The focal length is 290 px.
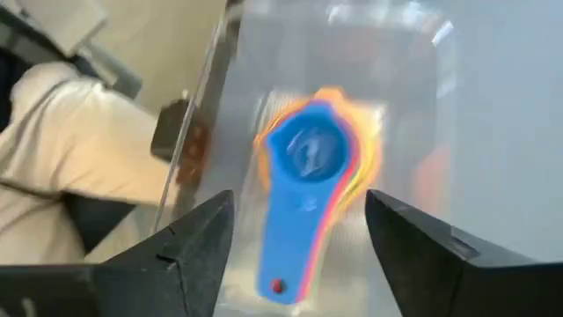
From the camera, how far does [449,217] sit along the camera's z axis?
22.6 centimetres

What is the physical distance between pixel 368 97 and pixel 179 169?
18.1cm

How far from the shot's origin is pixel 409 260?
78 millimetres

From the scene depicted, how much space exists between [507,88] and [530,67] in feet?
0.094

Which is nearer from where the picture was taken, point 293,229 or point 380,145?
point 293,229

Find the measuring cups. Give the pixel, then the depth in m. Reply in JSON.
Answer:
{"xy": [310, 151], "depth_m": 0.200}

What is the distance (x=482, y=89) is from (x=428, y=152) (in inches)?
2.98

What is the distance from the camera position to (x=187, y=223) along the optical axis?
0.078 meters

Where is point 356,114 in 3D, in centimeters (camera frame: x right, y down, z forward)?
(5.5, -3.2, 20.6)

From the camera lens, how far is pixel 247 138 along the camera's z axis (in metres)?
0.275

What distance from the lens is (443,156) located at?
23.9 centimetres

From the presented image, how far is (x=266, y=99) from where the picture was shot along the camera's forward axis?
284mm

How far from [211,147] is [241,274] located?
119 mm

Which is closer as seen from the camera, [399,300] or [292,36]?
[399,300]

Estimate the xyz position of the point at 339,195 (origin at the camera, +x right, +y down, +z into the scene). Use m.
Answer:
(0.040, 0.024, 0.189)

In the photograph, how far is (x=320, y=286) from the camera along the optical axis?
231mm

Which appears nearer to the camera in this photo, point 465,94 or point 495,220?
point 495,220

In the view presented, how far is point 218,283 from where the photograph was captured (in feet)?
0.291
